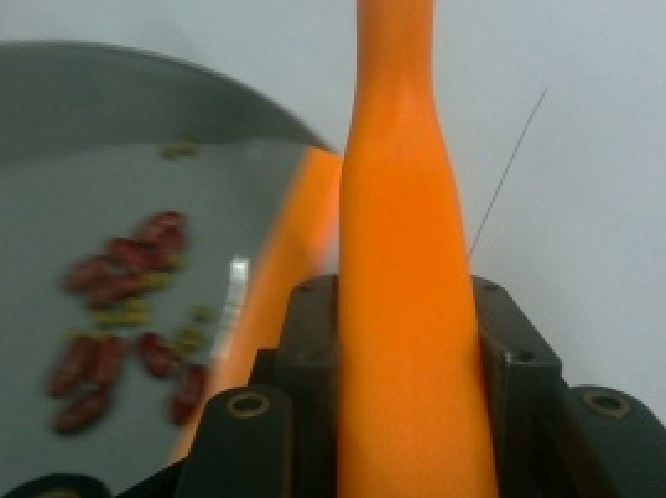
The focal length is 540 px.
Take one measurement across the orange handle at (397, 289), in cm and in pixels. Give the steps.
Actual size: about 2.2 cm
Endpoints: (340, 289), (471, 289)
Size in the image = 471 - 340 = 131 px
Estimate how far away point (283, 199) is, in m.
0.18
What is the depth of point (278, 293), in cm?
15.9
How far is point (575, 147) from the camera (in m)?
0.20
